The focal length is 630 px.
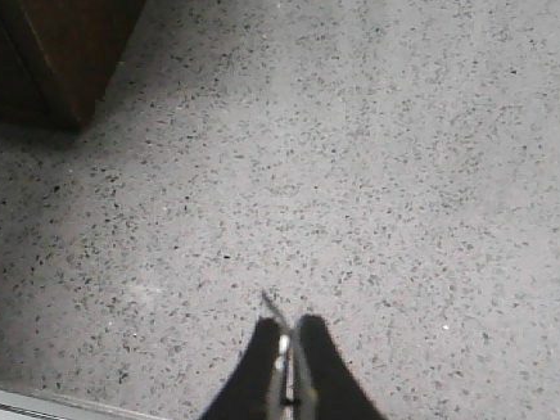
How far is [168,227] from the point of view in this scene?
29.0 centimetres

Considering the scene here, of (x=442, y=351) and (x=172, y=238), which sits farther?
(x=172, y=238)

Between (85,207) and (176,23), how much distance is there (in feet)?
0.406

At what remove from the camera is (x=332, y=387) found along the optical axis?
0.089m

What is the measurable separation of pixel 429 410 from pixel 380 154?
0.398 ft

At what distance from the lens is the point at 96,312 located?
0.271 m

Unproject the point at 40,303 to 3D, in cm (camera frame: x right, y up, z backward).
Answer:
(-10.2, -4.0, -27.4)

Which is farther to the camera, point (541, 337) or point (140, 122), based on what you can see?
point (140, 122)

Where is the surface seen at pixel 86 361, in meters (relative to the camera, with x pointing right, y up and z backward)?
(-0.078, -0.061, -0.261)

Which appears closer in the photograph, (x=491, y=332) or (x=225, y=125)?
(x=491, y=332)

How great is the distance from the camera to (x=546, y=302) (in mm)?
266

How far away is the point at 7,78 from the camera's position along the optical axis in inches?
11.29

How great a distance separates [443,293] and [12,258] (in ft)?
0.624

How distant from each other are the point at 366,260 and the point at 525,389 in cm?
8.1

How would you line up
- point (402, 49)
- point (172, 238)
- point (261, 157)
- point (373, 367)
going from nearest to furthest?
point (373, 367) → point (172, 238) → point (261, 157) → point (402, 49)

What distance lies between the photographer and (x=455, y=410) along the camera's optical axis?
0.806 feet

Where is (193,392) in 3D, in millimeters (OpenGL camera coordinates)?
(-34, -72, -253)

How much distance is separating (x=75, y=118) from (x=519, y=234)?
216 mm

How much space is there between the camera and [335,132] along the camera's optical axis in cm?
31.4

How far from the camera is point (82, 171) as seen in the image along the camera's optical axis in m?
0.306

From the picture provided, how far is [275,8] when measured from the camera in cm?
36.0

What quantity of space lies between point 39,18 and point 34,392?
149 millimetres

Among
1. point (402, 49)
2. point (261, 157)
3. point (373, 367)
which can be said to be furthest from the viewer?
point (402, 49)
